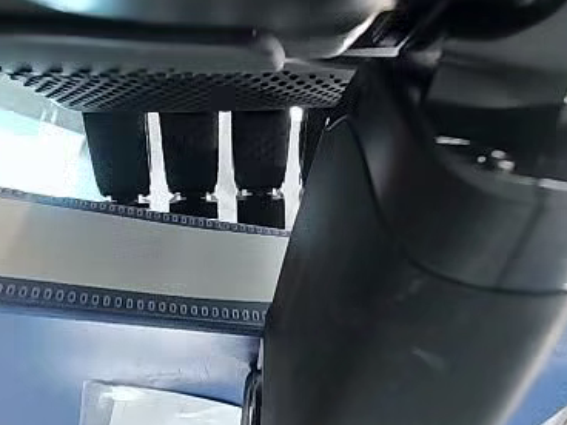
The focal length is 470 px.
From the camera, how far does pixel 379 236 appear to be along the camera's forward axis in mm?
62

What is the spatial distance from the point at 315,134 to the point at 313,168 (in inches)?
1.77

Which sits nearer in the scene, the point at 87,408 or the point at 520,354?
the point at 520,354

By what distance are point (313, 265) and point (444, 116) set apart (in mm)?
29

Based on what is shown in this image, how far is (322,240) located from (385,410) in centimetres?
2.8

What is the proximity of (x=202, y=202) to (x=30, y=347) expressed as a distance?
63mm

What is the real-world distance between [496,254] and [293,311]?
36mm

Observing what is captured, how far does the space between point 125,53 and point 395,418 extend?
67 millimetres

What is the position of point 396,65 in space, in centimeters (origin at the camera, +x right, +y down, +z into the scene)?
(1.4, -1.9, 6.1)

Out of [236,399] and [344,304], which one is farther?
[236,399]

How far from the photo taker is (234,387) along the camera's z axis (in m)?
0.11

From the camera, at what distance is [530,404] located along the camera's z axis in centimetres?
12.0

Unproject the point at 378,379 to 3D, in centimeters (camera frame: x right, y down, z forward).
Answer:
(1.4, 2.5, 7.2)

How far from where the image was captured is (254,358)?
10.4 cm

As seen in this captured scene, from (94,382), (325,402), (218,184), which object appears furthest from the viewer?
(218,184)

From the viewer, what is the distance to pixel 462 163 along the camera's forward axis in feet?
0.18

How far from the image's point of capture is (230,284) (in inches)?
4.30

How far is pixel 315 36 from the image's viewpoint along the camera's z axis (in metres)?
0.06

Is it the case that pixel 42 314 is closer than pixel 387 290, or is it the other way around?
pixel 387 290

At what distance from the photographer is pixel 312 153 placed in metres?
0.12

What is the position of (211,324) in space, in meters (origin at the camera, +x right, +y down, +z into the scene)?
(-0.016, 0.024, 0.101)

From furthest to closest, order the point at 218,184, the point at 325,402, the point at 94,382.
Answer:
the point at 218,184 > the point at 94,382 > the point at 325,402

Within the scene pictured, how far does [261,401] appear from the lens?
9.8cm
